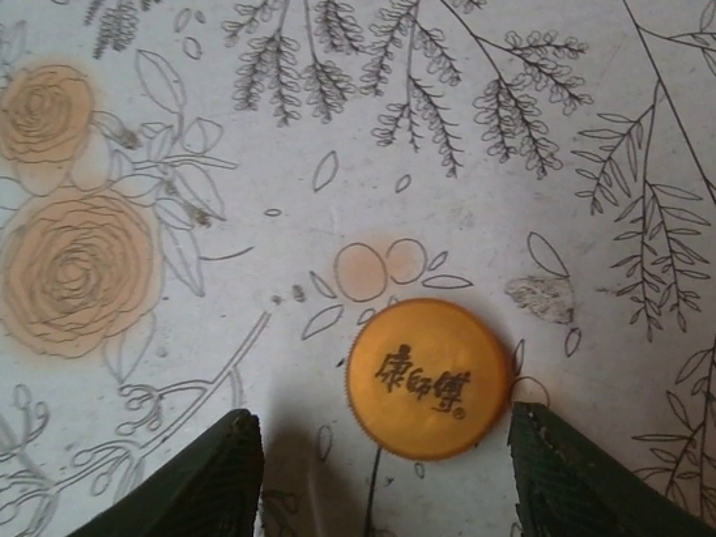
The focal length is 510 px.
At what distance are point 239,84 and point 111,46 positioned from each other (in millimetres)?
36

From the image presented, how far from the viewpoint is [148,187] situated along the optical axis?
0.118m

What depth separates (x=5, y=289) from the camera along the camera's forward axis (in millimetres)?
117

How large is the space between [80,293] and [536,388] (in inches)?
3.92

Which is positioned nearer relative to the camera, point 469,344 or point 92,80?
point 469,344

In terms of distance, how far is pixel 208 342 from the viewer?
0.357 feet

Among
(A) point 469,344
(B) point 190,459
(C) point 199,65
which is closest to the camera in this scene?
(B) point 190,459

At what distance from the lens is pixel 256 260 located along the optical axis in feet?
0.364

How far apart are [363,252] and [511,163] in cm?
3.7

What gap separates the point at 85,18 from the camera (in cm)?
12.9

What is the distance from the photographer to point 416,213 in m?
0.109

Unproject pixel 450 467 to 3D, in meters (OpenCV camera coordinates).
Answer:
(0.018, 0.038, 0.098)

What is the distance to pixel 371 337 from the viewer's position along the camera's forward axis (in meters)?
0.096

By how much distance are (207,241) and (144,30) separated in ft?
0.190

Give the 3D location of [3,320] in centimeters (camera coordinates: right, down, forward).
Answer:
(-7.9, 1.2, 11.6)

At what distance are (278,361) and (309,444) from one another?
0.058 ft

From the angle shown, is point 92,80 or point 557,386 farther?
point 92,80

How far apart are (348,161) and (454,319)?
0.043 metres

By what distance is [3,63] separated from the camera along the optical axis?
5.10 inches

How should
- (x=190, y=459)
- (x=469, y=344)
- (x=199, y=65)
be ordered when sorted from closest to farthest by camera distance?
(x=190, y=459), (x=469, y=344), (x=199, y=65)

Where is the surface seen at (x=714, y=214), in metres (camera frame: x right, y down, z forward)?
(0.073, -0.011, 0.101)

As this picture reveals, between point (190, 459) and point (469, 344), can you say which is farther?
point (469, 344)

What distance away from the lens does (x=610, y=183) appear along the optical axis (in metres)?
0.105
